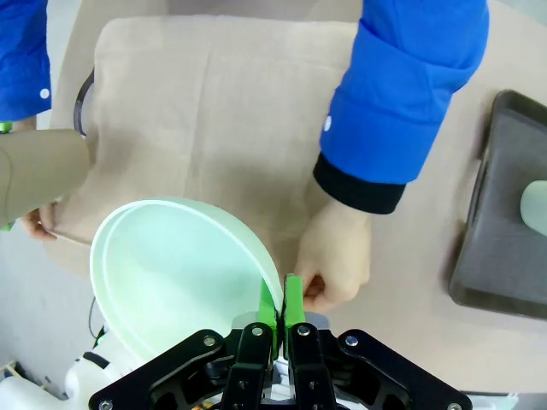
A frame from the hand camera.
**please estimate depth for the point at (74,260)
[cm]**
It's about 48.3 centimeters away.

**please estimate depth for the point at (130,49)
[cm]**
It's about 39.3 centimeters away.

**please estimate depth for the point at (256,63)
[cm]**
It's about 36.7 centimeters away.

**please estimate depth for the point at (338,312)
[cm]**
It's about 40.5 centimeters away.

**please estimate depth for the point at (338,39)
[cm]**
It's about 33.0 centimeters away.

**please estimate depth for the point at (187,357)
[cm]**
It's about 9.2 centimeters away.

